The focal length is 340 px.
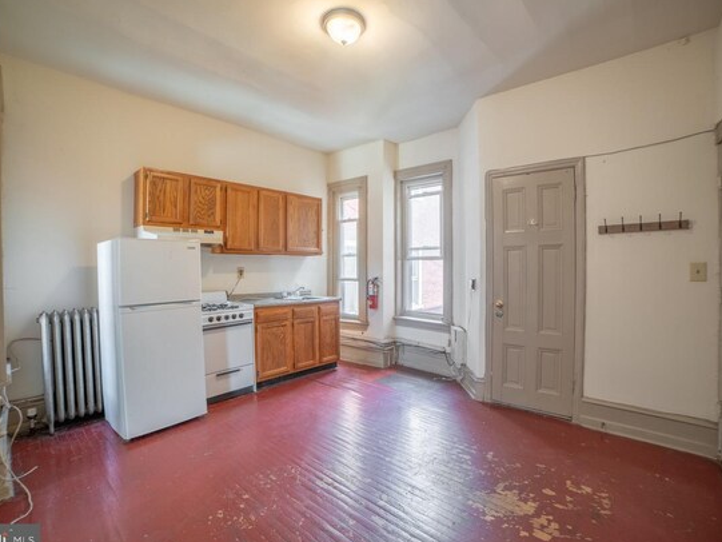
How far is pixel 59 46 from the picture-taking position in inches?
106

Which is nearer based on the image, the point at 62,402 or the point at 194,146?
the point at 62,402

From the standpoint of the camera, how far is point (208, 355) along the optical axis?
11.1ft

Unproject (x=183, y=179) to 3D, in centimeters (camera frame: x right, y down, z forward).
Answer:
(-178, -92, 348)

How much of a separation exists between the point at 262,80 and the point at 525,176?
2561 millimetres

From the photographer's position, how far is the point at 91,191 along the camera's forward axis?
3.22 meters

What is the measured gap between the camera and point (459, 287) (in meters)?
4.01

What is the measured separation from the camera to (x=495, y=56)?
8.71 ft

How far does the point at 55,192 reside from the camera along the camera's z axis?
3050 mm

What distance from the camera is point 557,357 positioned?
292cm

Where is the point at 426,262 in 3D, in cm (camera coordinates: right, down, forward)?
(89, -11, 449)

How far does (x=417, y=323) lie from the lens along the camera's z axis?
14.5 feet

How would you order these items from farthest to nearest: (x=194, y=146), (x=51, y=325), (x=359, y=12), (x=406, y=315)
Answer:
(x=406, y=315) > (x=194, y=146) > (x=51, y=325) > (x=359, y=12)

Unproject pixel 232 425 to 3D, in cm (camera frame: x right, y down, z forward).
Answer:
(-110, 134, 300)

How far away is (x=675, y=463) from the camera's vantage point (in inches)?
87.4

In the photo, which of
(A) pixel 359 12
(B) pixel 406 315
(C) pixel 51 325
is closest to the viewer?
(A) pixel 359 12

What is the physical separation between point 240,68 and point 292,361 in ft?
9.97

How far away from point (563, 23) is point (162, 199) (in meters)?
3.63

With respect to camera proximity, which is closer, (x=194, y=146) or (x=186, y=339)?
(x=186, y=339)

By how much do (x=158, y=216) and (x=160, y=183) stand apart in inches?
12.9

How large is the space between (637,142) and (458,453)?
274 cm

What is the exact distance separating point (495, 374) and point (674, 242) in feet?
5.89

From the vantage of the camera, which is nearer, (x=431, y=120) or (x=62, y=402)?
(x=62, y=402)
